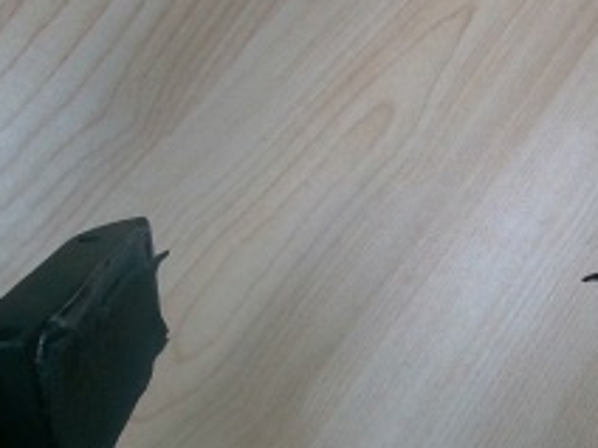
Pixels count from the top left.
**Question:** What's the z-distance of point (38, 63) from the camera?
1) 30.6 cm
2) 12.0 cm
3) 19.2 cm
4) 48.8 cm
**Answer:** 3)

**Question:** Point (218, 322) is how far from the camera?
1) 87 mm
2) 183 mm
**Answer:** 2)

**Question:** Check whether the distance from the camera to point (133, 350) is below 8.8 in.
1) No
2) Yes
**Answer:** 2)

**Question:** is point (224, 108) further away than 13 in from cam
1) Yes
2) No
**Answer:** 2)

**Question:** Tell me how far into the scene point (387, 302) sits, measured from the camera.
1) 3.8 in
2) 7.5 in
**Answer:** 2)

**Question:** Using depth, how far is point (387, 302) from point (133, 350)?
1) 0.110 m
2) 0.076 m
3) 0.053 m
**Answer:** 1)

